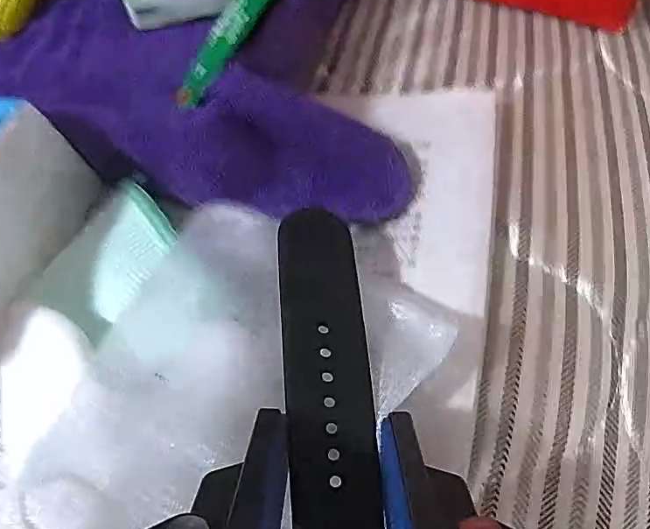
**Question:** Determine the distance from the surface at (543, 147) to the surface at (300, 7). Answer in mm. A rough figure will do. Don't use digits.
**Answer:** one hundred millimetres

**Question:** Could you tell me how far apart the surface at (420, 237) and the surface at (59, 391) really are, in mm? A rough figure will do. Don't use digits.
**Answer:** one hundred fourteen millimetres

**Question:** How far away from the viewer does the surface at (420, 237) sit, in mm? A rough figure will do. Don't use digits.
**Answer:** one hundred fifty-nine millimetres

**Question:** What's the spatial distance between the surface at (429, 277) and the surface at (275, 382), in mm? A rough figure will do. Don't use digits.
**Answer:** fifty-three millimetres

**Question:** Is the camera closer to the surface at (300, 7) than to the surface at (59, 391)?
**Answer:** no

**Question:** what depth is the surface at (275, 382) at
Answer in mm. A rough figure will do. Don't use digits.
**Answer:** one hundred thirty-three millimetres

**Question:** Measure how much further back the surface at (429, 277) is relative to the surface at (605, 502). Answer in mm. A rough figure will do. Don't use digits.
**Answer:** thirty-five millimetres

